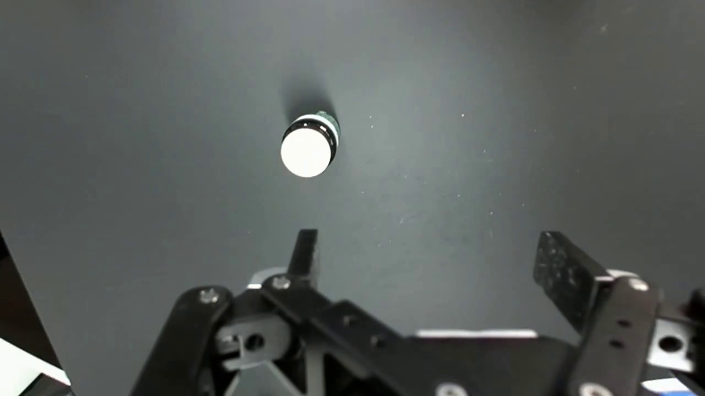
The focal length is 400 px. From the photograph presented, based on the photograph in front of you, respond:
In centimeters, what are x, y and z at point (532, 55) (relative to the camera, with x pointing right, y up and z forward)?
(22.6, 18.4, 51.4)

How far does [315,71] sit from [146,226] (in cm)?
34.6

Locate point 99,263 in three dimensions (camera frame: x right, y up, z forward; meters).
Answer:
(-0.400, -0.099, 0.633)

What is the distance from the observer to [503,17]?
1.637 ft

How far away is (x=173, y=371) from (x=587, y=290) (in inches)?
4.65

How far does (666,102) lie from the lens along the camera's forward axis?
1.744 ft

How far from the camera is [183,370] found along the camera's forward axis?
0.08 meters

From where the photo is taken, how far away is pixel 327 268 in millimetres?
633

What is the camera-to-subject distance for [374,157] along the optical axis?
0.57m

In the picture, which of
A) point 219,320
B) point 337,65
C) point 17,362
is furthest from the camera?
point 17,362

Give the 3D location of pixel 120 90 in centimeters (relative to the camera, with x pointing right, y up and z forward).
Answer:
(-31.1, 14.6, 53.7)

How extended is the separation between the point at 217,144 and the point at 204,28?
0.491 ft

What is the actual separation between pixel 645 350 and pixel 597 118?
0.55 metres

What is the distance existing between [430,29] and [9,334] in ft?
4.58

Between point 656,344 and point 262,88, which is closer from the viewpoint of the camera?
point 656,344

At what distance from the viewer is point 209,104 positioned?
1.779 ft

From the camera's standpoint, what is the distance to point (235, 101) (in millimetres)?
540

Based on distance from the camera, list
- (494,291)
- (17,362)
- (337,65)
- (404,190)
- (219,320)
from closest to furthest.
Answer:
(219,320)
(337,65)
(404,190)
(494,291)
(17,362)

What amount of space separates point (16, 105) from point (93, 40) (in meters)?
0.15

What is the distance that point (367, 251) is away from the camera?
2.036 feet

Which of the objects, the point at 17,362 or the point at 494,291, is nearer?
the point at 494,291

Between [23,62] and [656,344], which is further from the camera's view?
[23,62]

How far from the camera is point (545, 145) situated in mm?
556
